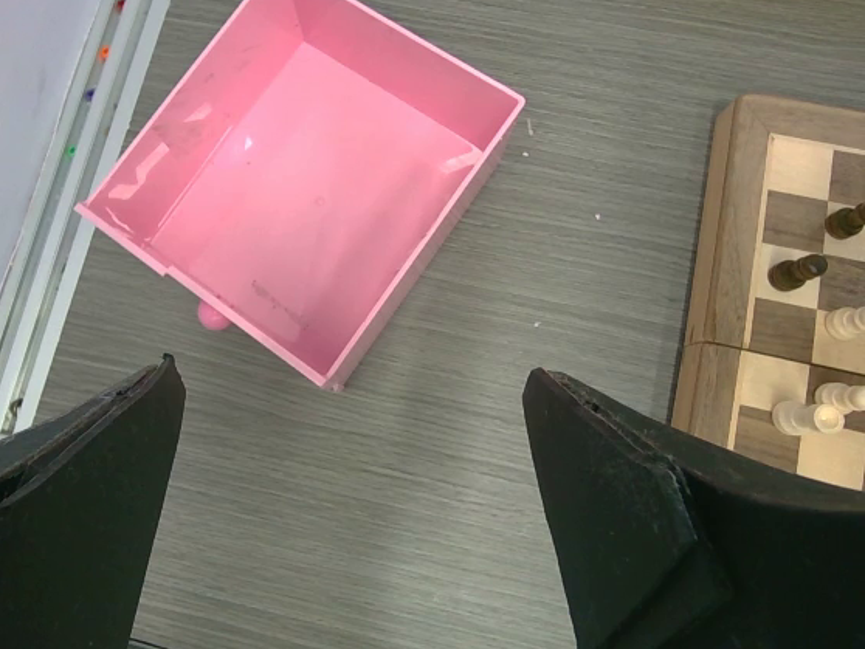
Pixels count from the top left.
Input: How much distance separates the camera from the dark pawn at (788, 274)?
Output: approximately 301 millimetres
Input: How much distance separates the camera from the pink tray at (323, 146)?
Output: approximately 363 millimetres
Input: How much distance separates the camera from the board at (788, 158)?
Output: approximately 321 millimetres
